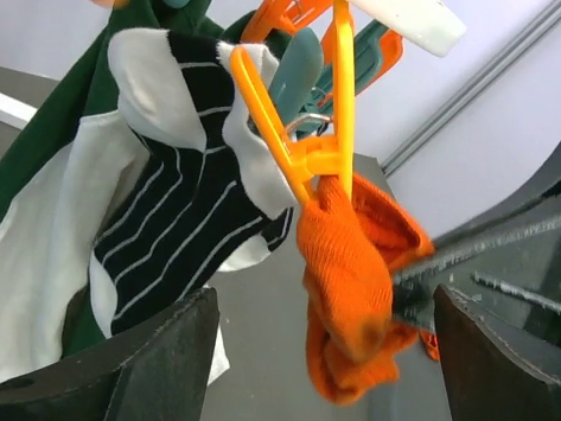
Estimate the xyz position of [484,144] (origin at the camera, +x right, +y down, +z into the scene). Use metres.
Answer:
(0.442, -0.145, 0.977)

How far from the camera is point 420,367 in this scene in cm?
78.4

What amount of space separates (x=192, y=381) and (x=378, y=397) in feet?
2.126

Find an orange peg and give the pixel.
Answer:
(343,106)

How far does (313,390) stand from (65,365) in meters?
0.608

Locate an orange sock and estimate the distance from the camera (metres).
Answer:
(345,273), 0.143 metres

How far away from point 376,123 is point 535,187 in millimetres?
901

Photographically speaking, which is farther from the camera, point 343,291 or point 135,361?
point 343,291

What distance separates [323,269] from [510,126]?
934mm

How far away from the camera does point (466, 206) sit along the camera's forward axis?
1000mm

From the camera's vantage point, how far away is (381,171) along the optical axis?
1126mm

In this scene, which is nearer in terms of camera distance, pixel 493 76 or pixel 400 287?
pixel 400 287

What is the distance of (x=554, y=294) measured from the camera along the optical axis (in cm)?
15.4

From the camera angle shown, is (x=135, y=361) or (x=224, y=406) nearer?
(x=135, y=361)

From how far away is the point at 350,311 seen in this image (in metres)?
0.145

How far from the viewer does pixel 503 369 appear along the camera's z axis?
8.5 cm

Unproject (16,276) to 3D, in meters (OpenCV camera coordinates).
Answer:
(-0.191, 0.049, 0.349)

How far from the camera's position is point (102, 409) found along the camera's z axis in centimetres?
7.5

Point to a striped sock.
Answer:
(179, 237)

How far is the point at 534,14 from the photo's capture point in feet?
2.858
